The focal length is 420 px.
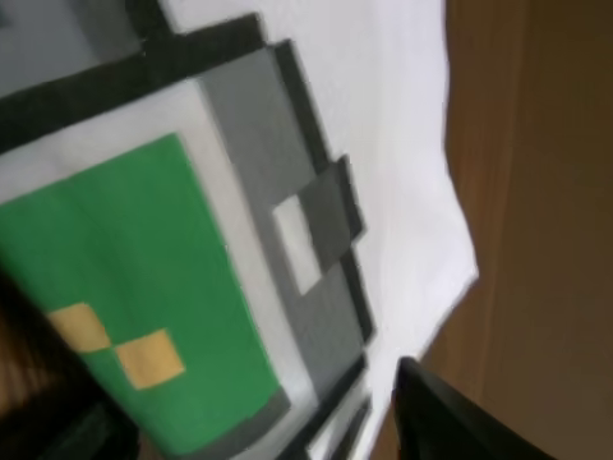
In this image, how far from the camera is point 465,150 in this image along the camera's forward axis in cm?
32.1

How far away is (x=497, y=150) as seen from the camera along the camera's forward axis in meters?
0.416

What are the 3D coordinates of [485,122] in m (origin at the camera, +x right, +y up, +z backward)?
(0.150, 0.091, -0.362)

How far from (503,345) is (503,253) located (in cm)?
11.6

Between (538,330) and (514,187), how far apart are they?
16.8cm

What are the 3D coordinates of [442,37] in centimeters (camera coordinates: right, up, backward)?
(7.6, 10.8, -23.9)

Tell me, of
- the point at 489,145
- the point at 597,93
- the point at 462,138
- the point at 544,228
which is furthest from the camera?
the point at 544,228

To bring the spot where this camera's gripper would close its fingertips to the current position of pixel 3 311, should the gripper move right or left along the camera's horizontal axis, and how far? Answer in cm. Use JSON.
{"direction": "left", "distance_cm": 4.4}

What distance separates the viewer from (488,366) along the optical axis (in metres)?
0.542

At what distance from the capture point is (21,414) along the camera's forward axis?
0.237 feet

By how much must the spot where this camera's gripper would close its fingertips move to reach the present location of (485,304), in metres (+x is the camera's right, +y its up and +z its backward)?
(0.211, -0.051, -0.391)

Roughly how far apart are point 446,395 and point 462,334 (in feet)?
1.174

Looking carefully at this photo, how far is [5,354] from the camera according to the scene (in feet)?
0.227

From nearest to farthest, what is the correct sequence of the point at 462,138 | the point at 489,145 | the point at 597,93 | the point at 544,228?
the point at 462,138 → the point at 489,145 → the point at 597,93 → the point at 544,228

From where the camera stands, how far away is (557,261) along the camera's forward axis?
47.2 cm

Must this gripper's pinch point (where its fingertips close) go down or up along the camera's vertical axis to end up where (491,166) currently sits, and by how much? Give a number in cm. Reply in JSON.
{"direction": "up", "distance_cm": 9.2}

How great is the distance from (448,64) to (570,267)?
317 millimetres

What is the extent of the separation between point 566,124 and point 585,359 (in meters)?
0.254

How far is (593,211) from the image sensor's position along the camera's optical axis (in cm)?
44.4

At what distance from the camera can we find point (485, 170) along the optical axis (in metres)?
0.386

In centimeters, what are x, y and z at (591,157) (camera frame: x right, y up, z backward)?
(28.2, 7.2, -43.5)

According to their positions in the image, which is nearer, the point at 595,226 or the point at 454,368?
the point at 454,368

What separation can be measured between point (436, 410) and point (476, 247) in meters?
0.355

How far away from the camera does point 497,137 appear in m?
0.409

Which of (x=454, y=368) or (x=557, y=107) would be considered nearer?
(x=454, y=368)

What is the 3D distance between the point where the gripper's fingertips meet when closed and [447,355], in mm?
312

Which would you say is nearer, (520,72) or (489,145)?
(489,145)
